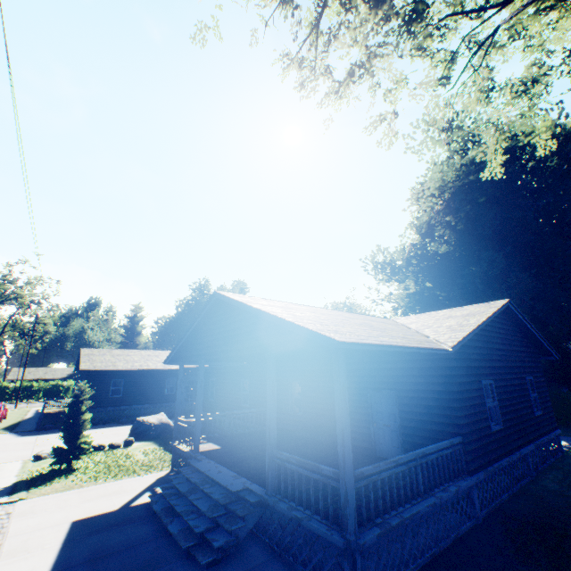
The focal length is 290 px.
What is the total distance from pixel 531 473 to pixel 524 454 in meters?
0.61

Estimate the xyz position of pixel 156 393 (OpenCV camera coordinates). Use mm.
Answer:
(-13229, 11032, 29297)

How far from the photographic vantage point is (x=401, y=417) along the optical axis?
9.76 m

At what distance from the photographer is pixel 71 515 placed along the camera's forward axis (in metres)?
8.47

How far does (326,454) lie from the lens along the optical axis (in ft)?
34.3

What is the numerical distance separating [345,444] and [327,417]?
737 cm

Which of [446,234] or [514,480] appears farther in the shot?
[446,234]

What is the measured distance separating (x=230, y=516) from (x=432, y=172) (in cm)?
2398

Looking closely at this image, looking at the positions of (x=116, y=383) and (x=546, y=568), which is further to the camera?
(x=116, y=383)

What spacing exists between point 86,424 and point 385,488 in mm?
14010

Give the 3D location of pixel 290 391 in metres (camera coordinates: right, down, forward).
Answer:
(0.25, 5.40, 14.57)

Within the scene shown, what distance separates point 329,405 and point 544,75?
1472cm

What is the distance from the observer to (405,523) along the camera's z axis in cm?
577

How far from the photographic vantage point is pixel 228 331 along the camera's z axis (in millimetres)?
10086

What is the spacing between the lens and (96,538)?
7.24 m

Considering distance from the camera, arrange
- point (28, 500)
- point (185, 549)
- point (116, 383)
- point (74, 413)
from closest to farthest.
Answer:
point (185, 549), point (28, 500), point (74, 413), point (116, 383)

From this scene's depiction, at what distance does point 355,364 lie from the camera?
38.1 ft

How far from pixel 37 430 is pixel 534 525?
29154 mm

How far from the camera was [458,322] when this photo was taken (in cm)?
1047

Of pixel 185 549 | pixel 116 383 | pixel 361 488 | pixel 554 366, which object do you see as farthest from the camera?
pixel 116 383

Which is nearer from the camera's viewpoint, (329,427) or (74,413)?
(329,427)

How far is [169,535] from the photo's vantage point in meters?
7.31

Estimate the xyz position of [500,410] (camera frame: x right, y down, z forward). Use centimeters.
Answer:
(767, 448, 1021)
